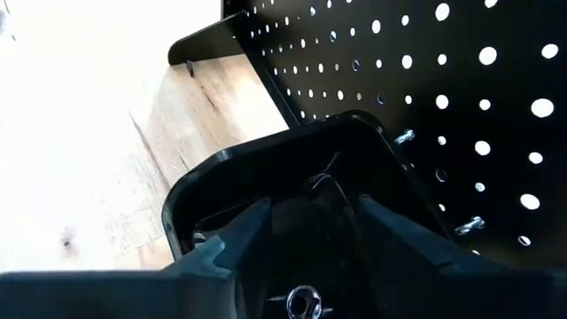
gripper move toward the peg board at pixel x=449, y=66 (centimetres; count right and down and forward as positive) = [5.5, -5.1, 2.8]
